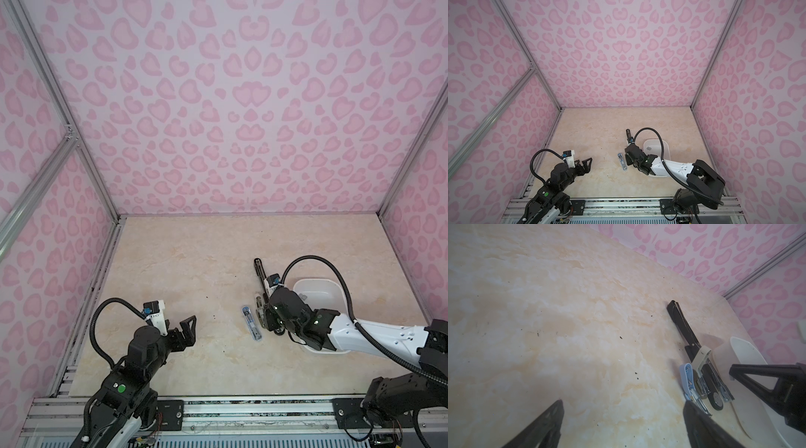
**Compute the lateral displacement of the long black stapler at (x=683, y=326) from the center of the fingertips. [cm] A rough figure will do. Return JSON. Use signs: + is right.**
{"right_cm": 18}

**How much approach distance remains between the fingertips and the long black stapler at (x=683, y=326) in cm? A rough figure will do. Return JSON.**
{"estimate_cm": 27}

